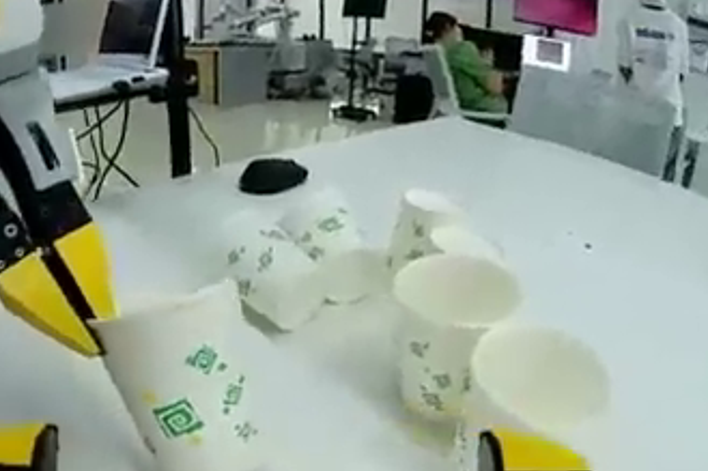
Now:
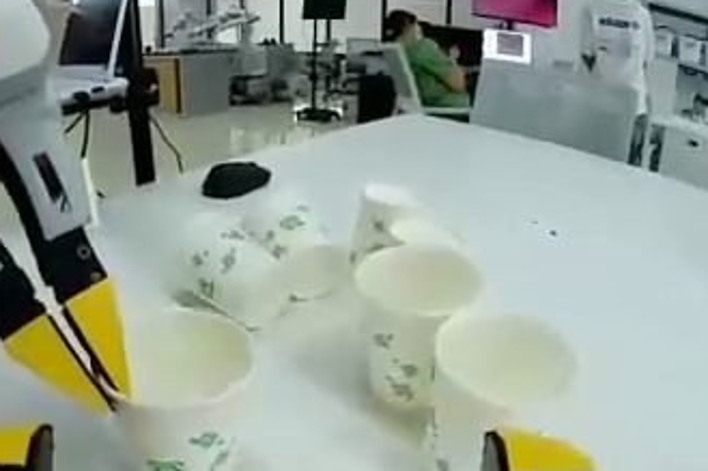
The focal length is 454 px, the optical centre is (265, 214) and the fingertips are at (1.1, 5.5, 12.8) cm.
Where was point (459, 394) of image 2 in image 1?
[493, 409]
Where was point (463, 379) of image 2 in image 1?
[499, 394]
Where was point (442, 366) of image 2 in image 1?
[478, 380]
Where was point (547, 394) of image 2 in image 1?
[581, 413]
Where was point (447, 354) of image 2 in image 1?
[483, 368]
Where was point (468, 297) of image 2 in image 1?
[505, 311]
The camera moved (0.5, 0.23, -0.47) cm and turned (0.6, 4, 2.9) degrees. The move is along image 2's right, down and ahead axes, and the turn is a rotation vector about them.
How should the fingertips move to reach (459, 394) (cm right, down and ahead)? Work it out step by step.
Same point in image 1: (493, 409)
Lens distortion: too large to triangulate
Depth by eye ≈ 16.9 cm
Right of the camera ≈ 8.2 cm
Down from the camera ≈ 7.6 cm
From the fingertips = (right, down, depth) − fingertips = (8.2, 7.6, 16.9) − (1.1, 5.5, 12.8) = (7.1, 2.1, 4.1) cm
Between the fingers? no
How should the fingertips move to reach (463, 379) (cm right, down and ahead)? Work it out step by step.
Same point in image 1: (499, 394)
Lens distortion: too large to triangulate
Depth by eye ≈ 17.1 cm
Right of the camera ≈ 8.5 cm
Down from the camera ≈ 7.0 cm
From the fingertips = (right, down, depth) − fingertips = (8.5, 7.0, 17.1) − (1.1, 5.5, 12.8) = (7.4, 1.5, 4.3) cm
Between the fingers? no
